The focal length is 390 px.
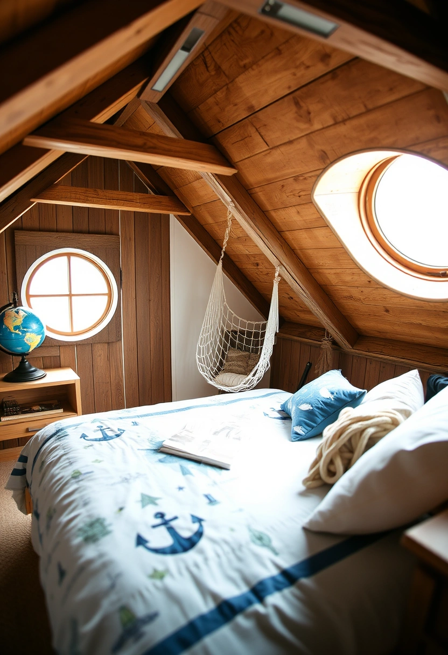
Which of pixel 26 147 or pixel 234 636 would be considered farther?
pixel 26 147

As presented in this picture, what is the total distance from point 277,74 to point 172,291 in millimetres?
2119

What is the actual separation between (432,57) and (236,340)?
99.3 inches

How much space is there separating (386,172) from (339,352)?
1381mm

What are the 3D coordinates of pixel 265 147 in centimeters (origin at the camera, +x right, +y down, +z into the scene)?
(20, -87, 188)

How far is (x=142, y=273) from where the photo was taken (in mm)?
3250

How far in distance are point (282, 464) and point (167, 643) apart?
2.64 ft

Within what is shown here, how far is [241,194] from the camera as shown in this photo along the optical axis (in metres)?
2.25

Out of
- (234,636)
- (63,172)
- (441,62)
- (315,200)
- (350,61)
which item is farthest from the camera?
(63,172)

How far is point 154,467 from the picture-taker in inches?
58.4

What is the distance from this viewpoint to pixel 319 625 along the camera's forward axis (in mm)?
885

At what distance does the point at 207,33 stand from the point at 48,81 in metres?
0.87

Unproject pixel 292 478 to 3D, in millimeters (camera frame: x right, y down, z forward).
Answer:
(249, 552, 1428)

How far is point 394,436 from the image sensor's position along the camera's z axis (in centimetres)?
114

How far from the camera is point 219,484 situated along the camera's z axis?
1385 millimetres

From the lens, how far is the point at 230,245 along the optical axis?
10.4ft

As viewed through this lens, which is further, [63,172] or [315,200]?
[63,172]

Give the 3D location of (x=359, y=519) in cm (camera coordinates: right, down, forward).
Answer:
(37, 53, 107)

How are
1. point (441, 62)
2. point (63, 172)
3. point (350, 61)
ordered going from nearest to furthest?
point (441, 62)
point (350, 61)
point (63, 172)

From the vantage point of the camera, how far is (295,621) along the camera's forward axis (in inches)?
34.8

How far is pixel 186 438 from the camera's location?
1.71 meters

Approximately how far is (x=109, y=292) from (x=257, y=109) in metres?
1.93

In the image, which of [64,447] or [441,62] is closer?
[441,62]
